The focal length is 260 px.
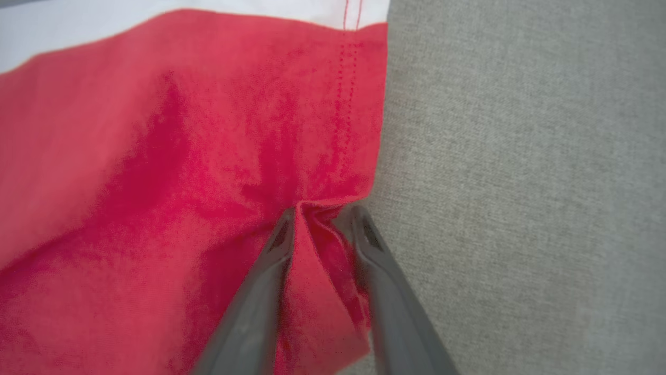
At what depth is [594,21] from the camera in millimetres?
121

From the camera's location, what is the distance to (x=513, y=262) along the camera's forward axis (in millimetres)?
101

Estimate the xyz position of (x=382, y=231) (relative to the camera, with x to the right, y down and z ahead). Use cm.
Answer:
(2.0, 1.8, 10.4)

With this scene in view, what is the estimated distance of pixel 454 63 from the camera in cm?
11.6

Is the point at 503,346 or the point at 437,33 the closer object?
the point at 503,346

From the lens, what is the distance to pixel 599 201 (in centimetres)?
10.4

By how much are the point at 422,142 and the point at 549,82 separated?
6.5 centimetres

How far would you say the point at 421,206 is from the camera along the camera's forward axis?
0.105 m

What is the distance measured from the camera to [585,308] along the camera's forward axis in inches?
3.81

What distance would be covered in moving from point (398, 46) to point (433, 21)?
0.072 ft

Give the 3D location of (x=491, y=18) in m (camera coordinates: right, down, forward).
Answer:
(0.073, -0.078, 0.121)

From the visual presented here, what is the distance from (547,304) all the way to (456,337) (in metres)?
0.040

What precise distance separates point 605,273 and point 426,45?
12.3cm

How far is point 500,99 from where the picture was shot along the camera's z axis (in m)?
0.113

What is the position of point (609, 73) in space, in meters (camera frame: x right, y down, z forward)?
(0.127, -0.053, 0.115)

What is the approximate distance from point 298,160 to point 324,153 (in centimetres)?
1.1

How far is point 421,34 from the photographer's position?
0.392ft

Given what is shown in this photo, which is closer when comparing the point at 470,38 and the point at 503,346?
the point at 503,346

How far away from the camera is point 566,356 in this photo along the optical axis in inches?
3.72

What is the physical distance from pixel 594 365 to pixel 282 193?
5.76 inches
